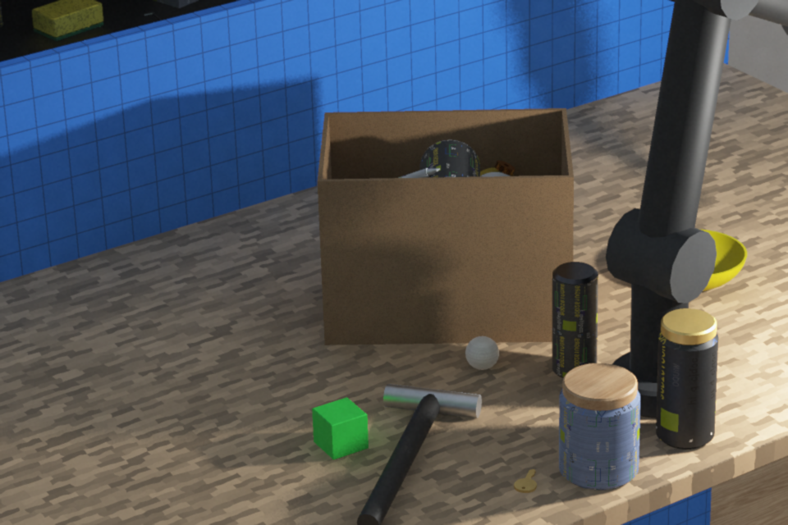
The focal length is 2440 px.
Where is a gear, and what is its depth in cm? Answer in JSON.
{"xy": [505, 167], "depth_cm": 300.9}
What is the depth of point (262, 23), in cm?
320.8
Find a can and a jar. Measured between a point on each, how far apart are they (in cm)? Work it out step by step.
Can: at (574, 317), depth ≈ 282.6 cm
Jar: at (599, 426), depth ≈ 261.4 cm
Difference in the image plane ≈ 11.4 cm
Depth difference = 282.6 - 261.4 = 21.2 cm
Distance = √(difference in the image plane² + depth difference²) = √(11.4² + 21.2²) = 24.1 cm
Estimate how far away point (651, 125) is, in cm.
351.1
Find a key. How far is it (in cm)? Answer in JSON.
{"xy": [526, 483], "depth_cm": 266.7}
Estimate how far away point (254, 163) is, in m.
3.286
